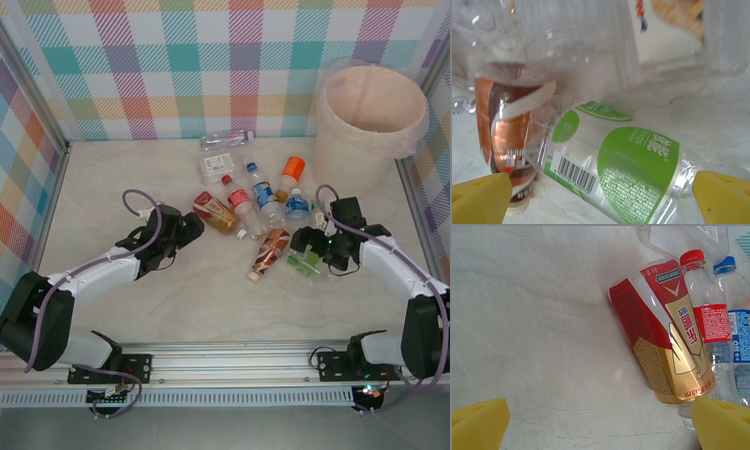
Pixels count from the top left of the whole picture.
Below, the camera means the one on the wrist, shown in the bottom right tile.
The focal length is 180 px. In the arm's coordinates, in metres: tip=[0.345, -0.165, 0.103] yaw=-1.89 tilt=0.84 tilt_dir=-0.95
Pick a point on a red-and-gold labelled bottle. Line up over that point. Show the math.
Red-and-gold labelled bottle: pixel (666, 333)
Spot straight below the gripper: (548, 394)
Offset right in the picture: about 0.085 m
Offset up in the picture: about 0.051 m
Picture right, in the arm's axes = (cos(yaw), sin(yaw)) = (cos(-1.89), sin(-1.89)) = (-0.314, -0.949)
Picture up, in the arm's axes = (-sin(yaw), cos(yaw)) = (0.949, -0.314)
Move = offset right * picture right + offset up * picture up = 0.085 * (-0.314, -0.949) + 0.051 * (0.949, -0.314) = (0.022, -0.097) m
New position = tip + move = (0.345, -0.165) + (0.022, -0.097) = (0.367, -0.262) m
Distance to move = sqrt(0.022^2 + (-0.097)^2) = 0.099 m
Already lined up (within 0.02 m)? 0.099 >= 0.02, so no
